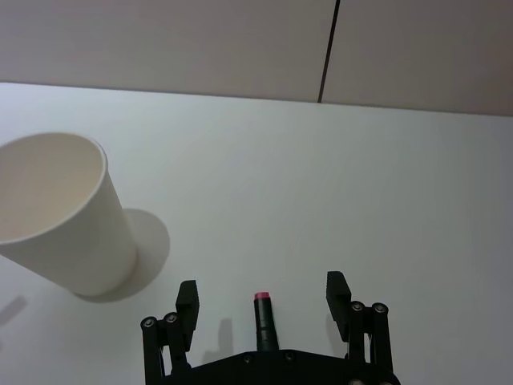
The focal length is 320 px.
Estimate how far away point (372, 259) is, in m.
0.294
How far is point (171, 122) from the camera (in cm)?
40.2
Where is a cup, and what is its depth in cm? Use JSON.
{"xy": [65, 230], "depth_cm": 17.9}
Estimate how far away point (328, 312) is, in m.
0.267
